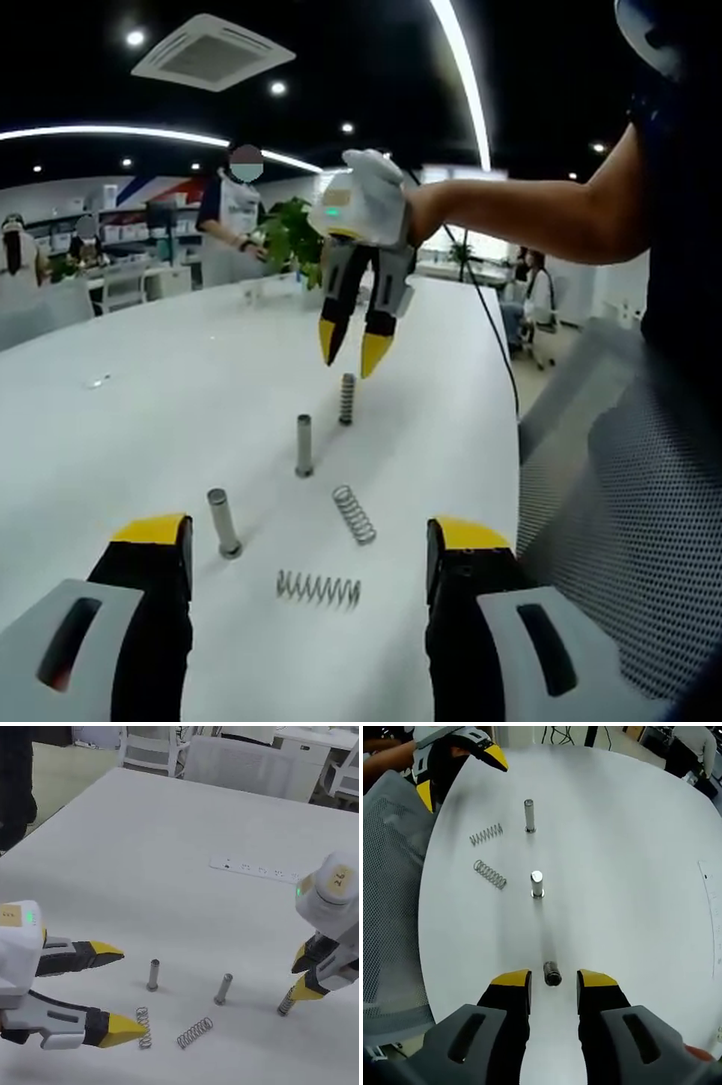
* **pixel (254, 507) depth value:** 219 millimetres
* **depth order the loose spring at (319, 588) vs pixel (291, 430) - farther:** pixel (291, 430)
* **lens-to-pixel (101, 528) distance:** 157 millimetres
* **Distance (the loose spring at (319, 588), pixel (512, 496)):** 185 millimetres
